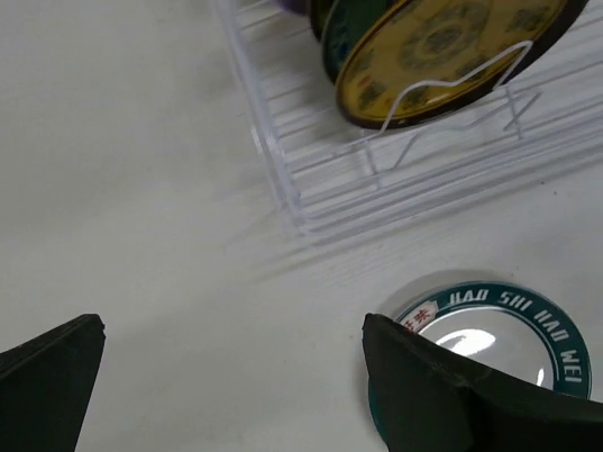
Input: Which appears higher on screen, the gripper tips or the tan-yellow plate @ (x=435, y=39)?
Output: The tan-yellow plate @ (x=435, y=39)
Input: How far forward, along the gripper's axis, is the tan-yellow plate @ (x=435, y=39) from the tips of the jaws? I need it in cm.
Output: 19.8 cm
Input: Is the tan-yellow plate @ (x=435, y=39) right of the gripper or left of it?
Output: Right
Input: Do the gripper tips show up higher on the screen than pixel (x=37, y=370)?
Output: Yes
